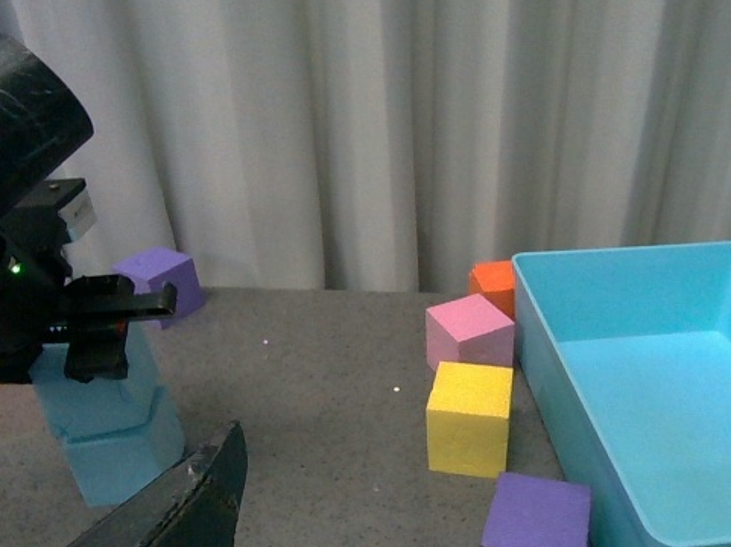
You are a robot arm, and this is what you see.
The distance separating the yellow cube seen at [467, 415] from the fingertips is 32.2 cm.
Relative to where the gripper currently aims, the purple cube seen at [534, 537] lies 4.8 cm to the right and 21.0 cm down.
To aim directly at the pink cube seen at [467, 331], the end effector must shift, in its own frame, down.
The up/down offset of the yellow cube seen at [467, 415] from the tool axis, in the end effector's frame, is 20.7 cm down.
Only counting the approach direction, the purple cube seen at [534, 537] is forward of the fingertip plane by 14.8 cm.
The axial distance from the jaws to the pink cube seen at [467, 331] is 35.2 cm.
